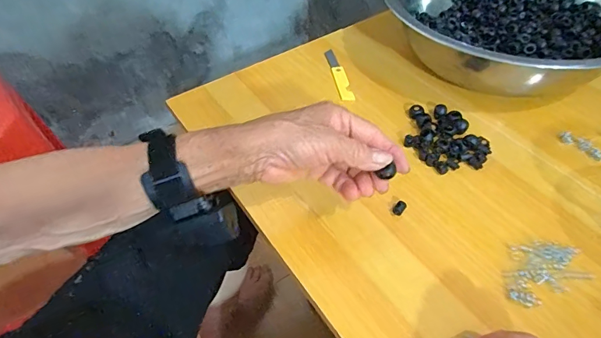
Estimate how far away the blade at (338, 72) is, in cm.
54.5
